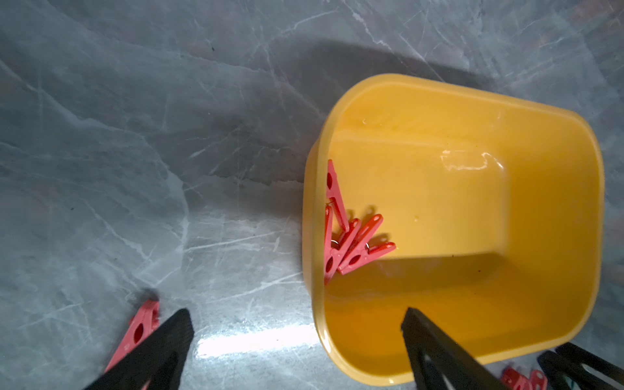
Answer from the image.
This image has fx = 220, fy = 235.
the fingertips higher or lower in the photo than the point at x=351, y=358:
Higher.
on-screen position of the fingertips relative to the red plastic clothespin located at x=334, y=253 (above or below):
Below.
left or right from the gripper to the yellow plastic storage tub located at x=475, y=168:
Right.
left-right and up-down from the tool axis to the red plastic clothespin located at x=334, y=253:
1.0 inches right / 1.0 inches down.
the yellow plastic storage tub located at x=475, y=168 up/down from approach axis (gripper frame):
0.5 inches up.
